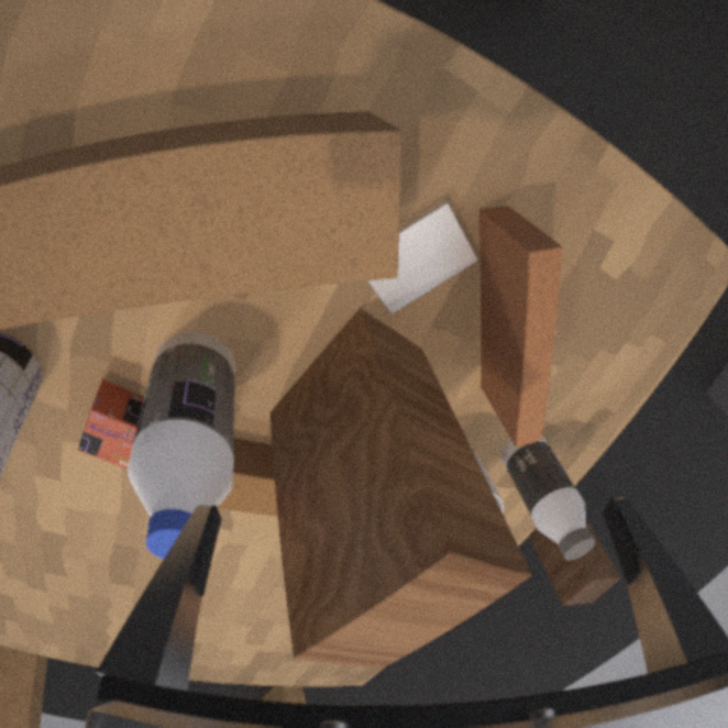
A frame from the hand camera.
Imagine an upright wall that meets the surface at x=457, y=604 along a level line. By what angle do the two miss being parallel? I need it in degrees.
90 degrees
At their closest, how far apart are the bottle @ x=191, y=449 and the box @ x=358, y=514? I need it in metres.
0.041 meters
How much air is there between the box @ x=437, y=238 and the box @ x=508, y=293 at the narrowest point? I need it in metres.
0.006 meters
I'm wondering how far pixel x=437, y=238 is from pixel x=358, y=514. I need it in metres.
0.182 meters
